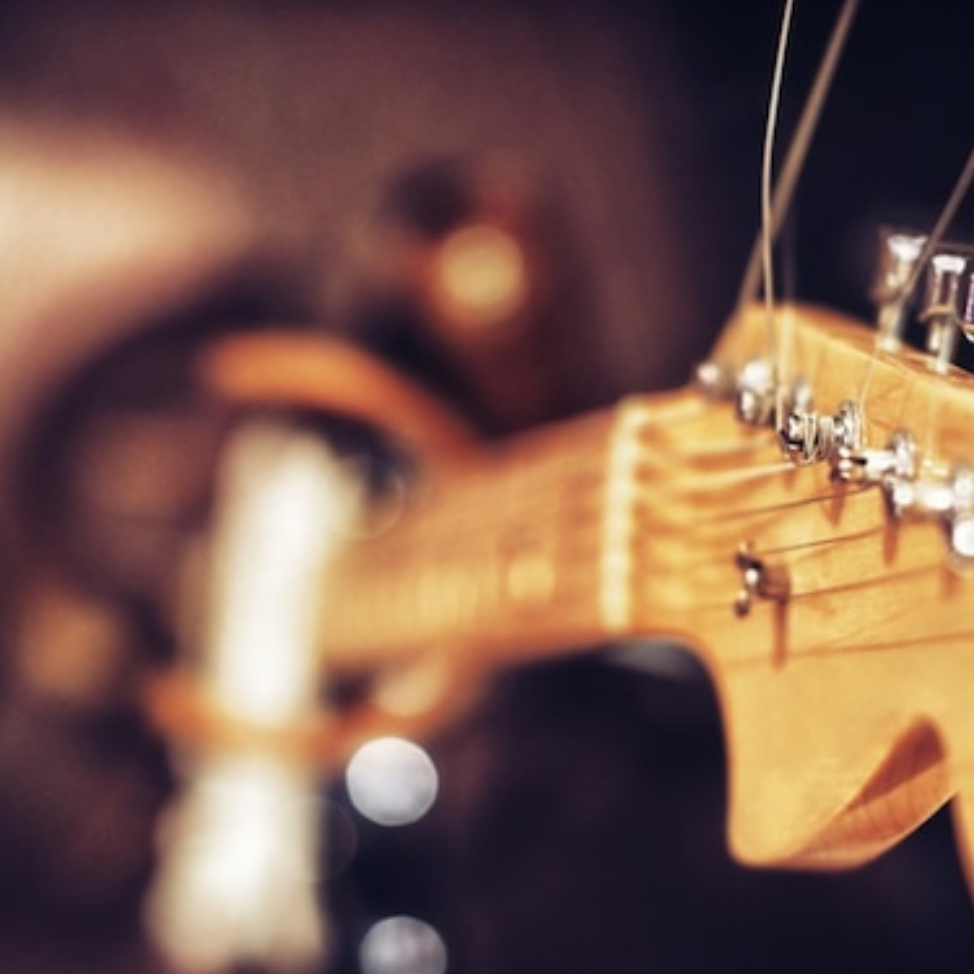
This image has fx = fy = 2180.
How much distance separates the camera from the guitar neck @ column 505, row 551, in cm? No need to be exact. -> approx. 47 centimeters
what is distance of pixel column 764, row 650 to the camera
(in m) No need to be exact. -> approx. 0.36 meters
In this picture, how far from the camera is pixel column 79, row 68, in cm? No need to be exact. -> approx. 69 centimeters
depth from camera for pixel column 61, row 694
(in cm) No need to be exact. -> approx. 67 centimeters
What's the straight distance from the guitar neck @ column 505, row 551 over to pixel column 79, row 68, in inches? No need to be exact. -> approx. 12 inches
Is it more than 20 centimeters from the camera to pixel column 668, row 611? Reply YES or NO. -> YES
